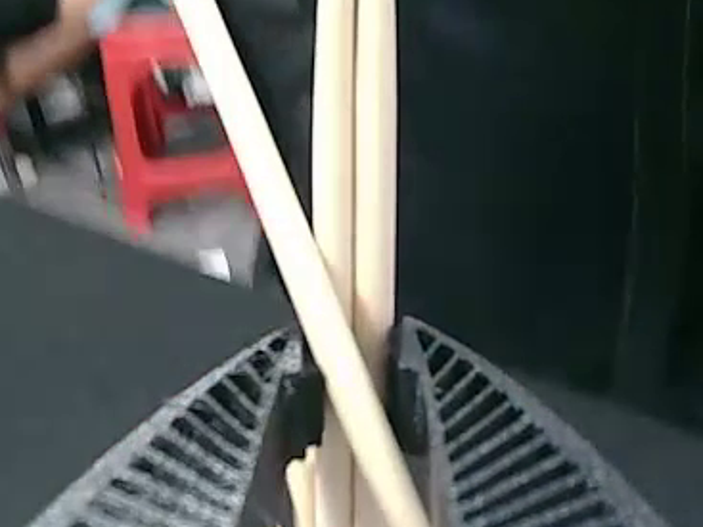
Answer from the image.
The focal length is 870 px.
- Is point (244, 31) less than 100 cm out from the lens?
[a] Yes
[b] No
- [a]
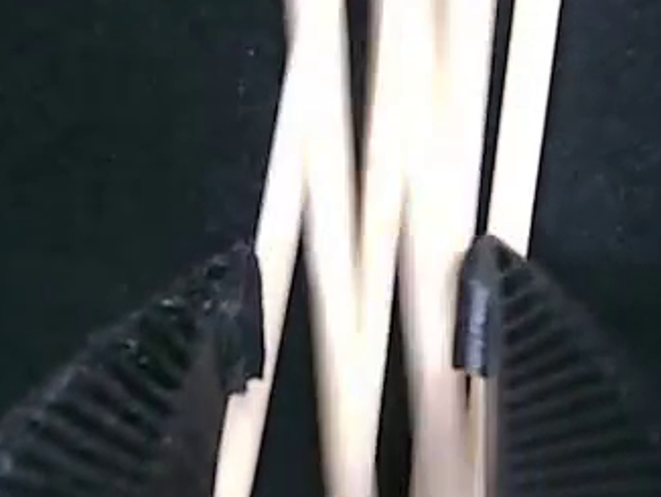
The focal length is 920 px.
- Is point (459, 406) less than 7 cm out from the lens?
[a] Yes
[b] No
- [b]
